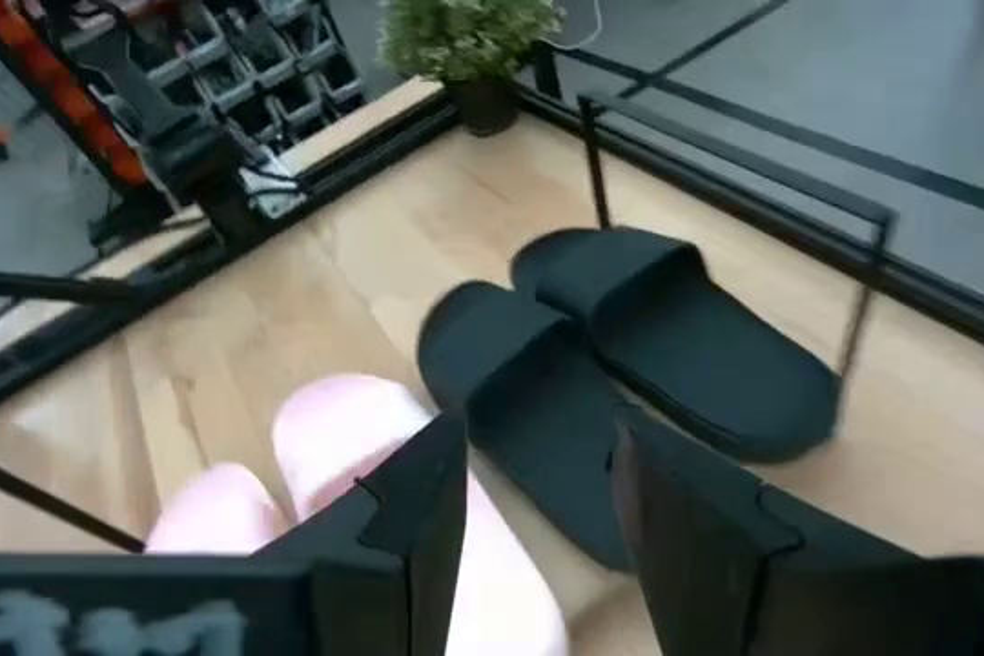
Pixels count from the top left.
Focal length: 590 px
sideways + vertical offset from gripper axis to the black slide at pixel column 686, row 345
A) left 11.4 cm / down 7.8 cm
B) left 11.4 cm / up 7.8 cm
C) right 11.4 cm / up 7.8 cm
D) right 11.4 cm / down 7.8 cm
D) right 11.4 cm / down 7.8 cm
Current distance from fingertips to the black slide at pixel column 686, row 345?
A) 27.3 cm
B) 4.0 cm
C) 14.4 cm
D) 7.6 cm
A) 27.3 cm
